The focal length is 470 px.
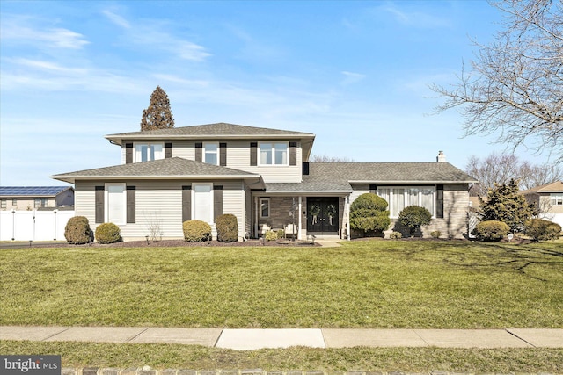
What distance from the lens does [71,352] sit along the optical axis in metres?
6.63

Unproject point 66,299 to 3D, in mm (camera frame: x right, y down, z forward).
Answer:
(-4710, 2466, 10273)

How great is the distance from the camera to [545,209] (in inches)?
1747

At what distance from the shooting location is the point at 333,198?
2602cm

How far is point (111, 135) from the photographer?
2495 centimetres

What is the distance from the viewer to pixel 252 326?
8.44m

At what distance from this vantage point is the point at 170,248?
18234 millimetres

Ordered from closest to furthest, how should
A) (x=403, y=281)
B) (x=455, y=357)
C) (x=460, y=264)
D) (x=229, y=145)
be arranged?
(x=455, y=357)
(x=403, y=281)
(x=460, y=264)
(x=229, y=145)

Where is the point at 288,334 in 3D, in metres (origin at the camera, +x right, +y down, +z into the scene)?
(0.13, 2.47, 7.89)

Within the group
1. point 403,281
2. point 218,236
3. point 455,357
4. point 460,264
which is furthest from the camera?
point 218,236

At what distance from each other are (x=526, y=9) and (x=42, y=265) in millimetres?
16227

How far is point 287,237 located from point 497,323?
16.3 meters

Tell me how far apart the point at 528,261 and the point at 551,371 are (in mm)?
10749

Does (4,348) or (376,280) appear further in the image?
(376,280)

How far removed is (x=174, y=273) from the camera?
12859 mm

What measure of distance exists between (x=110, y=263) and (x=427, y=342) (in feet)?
33.6

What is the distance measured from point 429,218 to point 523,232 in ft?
17.1

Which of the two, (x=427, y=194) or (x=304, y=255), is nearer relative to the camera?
(x=304, y=255)

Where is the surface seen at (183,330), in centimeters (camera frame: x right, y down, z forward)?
(-170, 248, 811)

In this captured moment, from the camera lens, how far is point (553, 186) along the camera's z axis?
171 feet

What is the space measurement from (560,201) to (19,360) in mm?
56737

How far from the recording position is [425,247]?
760 inches

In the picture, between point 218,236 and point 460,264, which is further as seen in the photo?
point 218,236
